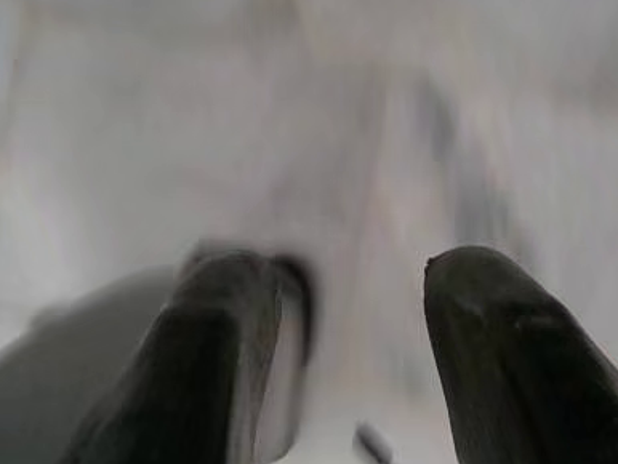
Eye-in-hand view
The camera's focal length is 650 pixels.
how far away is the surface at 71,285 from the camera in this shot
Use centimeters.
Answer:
I'd say 67.5 centimeters.
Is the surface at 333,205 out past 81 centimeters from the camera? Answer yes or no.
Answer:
No
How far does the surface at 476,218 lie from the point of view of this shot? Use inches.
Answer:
Estimated at 25.0 inches.
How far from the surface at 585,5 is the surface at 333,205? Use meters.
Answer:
Somewhere around 0.320 meters.
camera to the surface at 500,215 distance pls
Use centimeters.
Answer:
63.3 centimeters or so.
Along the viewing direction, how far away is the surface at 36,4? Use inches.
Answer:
26.7 inches from the camera.
